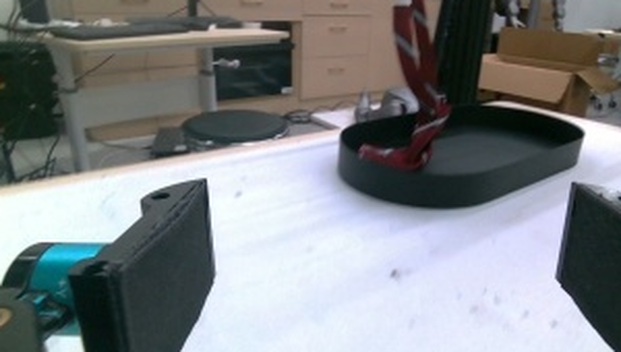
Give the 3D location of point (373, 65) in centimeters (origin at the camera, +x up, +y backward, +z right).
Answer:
(82.1, -332.8, 47.3)

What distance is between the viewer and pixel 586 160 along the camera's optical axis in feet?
1.523

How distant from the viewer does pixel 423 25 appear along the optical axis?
34.5cm

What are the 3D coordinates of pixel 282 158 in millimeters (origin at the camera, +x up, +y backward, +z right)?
(17, -447, -27)

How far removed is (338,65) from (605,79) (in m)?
1.700

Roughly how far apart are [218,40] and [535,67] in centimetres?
150.7

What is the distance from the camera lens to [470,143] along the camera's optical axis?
0.503 meters

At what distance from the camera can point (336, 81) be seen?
10.446ft

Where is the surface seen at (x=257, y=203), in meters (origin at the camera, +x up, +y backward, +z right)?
(-0.022, -0.352, -0.040)

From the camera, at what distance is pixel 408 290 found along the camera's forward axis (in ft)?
0.821

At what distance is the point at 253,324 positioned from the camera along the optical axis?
225mm

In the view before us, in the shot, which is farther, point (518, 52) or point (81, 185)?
point (518, 52)

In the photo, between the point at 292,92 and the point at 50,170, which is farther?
the point at 292,92

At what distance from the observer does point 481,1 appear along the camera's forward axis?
140.2cm

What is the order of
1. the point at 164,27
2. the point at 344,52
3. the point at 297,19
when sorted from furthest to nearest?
1. the point at 344,52
2. the point at 297,19
3. the point at 164,27

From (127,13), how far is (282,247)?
2.376 meters

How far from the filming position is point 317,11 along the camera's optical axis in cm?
290.0

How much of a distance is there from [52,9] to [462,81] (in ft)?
6.412

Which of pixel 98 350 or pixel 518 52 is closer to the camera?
pixel 98 350

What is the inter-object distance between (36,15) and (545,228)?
5.682 feet

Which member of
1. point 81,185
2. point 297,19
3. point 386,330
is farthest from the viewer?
point 297,19

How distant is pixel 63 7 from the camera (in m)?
2.218

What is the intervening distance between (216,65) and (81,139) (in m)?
1.118
